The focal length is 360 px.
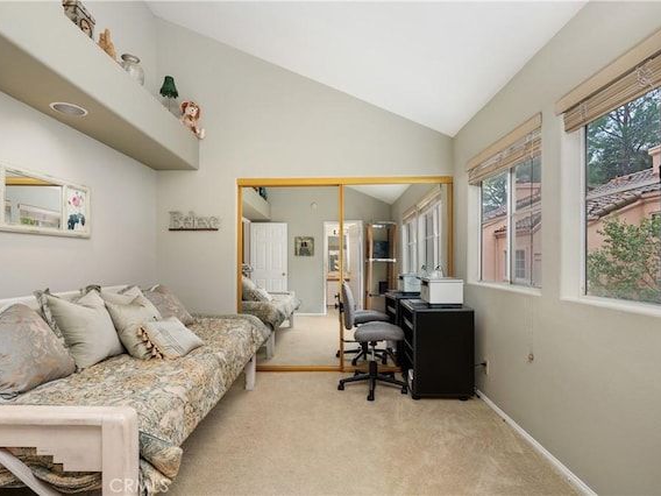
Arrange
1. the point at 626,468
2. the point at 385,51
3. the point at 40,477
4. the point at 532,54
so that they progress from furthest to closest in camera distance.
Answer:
the point at 385,51, the point at 532,54, the point at 626,468, the point at 40,477

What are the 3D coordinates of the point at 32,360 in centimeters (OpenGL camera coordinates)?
(-136, -51, -164)

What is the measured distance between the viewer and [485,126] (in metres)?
3.01

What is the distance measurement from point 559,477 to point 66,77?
333 centimetres

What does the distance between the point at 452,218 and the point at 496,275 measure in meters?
0.92

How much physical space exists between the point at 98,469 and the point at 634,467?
2.04 metres

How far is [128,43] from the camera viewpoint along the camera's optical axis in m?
3.26

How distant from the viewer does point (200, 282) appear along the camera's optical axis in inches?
150

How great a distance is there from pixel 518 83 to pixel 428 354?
6.99 feet

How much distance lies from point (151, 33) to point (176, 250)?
7.34 ft

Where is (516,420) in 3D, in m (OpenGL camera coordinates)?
(1.25, -1.17, -2.45)

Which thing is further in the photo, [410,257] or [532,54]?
[410,257]

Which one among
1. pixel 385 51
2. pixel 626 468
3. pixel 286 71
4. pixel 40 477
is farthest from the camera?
pixel 286 71

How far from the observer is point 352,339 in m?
3.84

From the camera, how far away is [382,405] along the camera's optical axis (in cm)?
286

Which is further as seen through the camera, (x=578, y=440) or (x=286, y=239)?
(x=286, y=239)

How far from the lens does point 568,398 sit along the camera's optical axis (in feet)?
6.24

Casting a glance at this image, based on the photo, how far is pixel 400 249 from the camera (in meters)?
3.92

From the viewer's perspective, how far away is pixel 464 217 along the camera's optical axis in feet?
11.5

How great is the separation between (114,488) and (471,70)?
10.1 feet

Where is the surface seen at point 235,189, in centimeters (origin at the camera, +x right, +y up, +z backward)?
(-100, 62, -380)

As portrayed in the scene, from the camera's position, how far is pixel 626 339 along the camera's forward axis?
1529mm

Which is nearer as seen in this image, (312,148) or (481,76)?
(481,76)
